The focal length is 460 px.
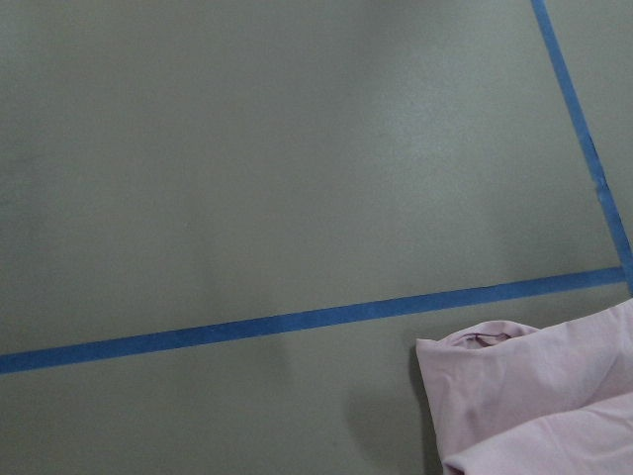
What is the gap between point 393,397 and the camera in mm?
254

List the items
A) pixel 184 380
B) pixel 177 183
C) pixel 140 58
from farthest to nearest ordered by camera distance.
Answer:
1. pixel 140 58
2. pixel 177 183
3. pixel 184 380

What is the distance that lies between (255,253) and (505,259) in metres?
0.152

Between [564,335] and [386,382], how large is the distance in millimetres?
103

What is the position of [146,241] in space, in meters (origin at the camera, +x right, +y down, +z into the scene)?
(-0.100, 0.001, 0.270)

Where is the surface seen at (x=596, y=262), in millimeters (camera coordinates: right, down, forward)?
(174, 14, 286)

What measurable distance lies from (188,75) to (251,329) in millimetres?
170

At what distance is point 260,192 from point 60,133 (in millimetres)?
129

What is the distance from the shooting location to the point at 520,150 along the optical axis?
0.990 feet

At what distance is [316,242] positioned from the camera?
276 millimetres

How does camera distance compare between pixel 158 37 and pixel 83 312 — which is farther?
pixel 158 37

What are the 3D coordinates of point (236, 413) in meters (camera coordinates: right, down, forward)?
(-0.043, 0.093, 0.247)

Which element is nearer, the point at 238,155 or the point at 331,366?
the point at 331,366

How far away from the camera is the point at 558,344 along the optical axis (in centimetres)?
25.5

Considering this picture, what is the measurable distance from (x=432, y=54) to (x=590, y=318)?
7.76 inches

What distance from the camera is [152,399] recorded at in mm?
246

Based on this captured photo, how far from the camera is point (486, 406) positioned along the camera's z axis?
0.247 m

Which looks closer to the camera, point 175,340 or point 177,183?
point 175,340

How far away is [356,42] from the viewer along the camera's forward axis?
0.318m

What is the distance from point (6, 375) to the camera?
244mm

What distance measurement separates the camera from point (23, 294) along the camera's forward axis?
0.843ft

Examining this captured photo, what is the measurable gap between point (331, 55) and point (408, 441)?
0.246 meters

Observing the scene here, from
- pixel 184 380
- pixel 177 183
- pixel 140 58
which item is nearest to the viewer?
pixel 184 380
